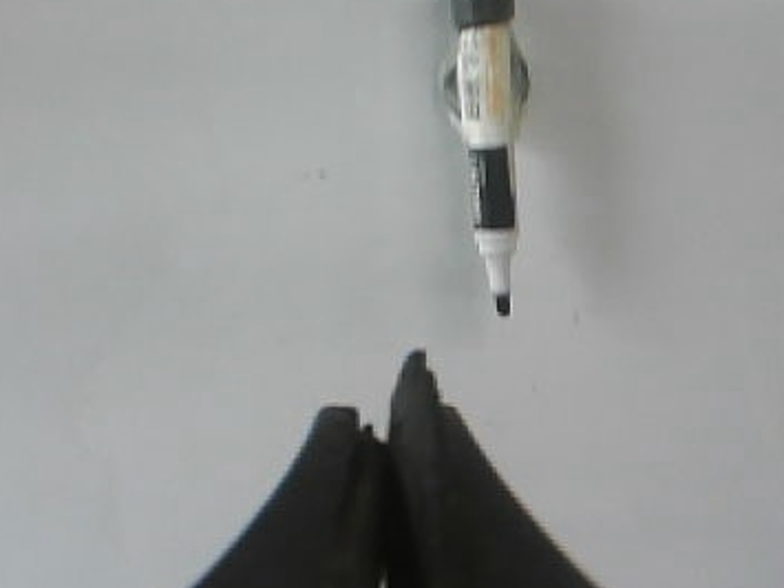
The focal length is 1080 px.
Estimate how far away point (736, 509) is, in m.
0.40
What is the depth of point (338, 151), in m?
0.37
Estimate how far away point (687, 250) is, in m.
0.38
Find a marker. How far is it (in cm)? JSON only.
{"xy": [491, 74], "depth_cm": 33.9}
